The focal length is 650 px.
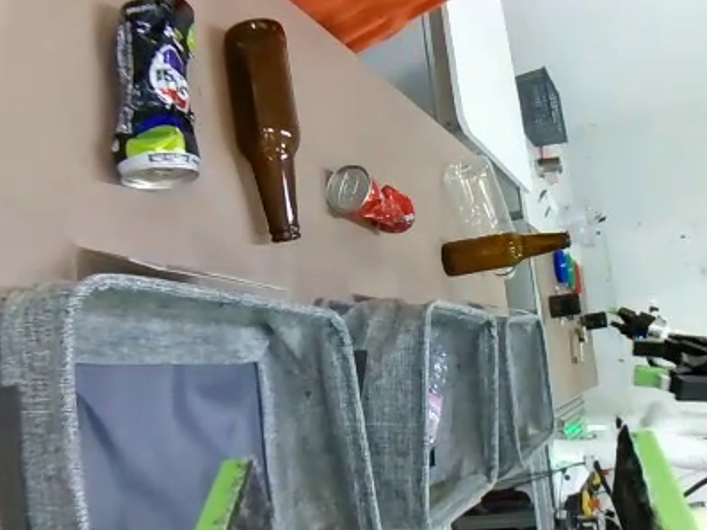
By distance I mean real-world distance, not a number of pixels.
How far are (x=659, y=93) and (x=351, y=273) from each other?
325.5 centimetres

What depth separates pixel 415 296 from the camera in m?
0.852

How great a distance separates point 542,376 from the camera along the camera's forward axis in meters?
1.133

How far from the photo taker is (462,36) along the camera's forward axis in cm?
134.7

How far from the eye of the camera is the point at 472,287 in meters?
1.090

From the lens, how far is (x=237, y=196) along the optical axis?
54.2 centimetres

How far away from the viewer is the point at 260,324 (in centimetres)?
50.9

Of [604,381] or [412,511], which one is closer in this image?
[412,511]

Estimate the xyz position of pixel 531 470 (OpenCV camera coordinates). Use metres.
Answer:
(0.596, 0.698, 2.046)

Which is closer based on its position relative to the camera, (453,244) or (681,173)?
(453,244)

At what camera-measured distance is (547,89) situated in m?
2.162

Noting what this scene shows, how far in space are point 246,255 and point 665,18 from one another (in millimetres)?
2759

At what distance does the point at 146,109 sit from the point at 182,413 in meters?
0.207

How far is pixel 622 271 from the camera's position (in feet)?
11.514

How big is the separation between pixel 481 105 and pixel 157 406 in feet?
3.799

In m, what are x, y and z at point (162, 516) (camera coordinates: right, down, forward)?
(-0.128, 0.163, 0.390)

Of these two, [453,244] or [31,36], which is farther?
[453,244]

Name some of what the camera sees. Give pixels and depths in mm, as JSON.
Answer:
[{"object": "Bottle basket", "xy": [168, 335], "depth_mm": 425}]
